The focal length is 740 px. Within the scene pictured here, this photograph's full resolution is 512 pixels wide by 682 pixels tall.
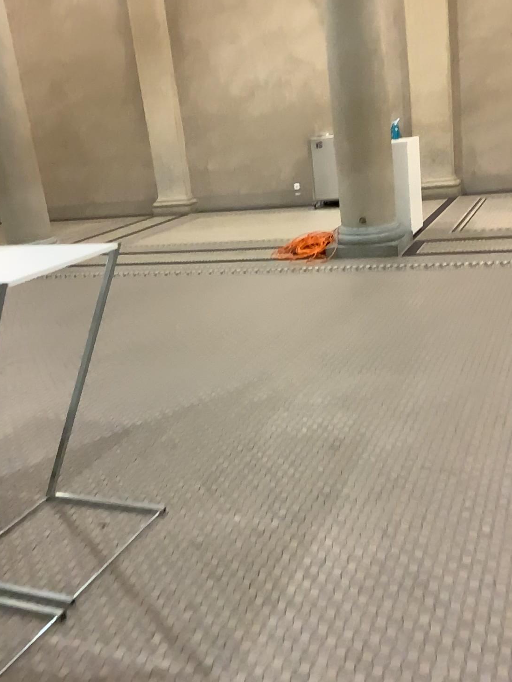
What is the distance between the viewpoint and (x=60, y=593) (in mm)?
2524

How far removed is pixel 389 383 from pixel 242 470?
1123 millimetres

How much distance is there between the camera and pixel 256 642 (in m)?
2.19

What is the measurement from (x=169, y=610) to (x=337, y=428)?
4.54ft

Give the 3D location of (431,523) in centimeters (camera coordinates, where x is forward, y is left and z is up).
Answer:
(268, -63, -65)

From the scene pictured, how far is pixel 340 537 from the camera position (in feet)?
8.75

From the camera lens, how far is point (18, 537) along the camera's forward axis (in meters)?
2.92

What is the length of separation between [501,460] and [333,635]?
1223mm

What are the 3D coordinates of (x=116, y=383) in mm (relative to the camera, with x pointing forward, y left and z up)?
(4458, 827, -253)

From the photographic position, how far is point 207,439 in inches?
140

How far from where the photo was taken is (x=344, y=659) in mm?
2082

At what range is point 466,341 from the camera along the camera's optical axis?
14.7 ft

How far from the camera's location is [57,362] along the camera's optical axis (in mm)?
4924

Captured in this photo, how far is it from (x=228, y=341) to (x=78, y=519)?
2.10 m

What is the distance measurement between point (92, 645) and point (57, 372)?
267cm

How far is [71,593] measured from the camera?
99.3 inches

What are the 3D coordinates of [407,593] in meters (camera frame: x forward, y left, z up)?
(2.32, -0.47, -0.78)
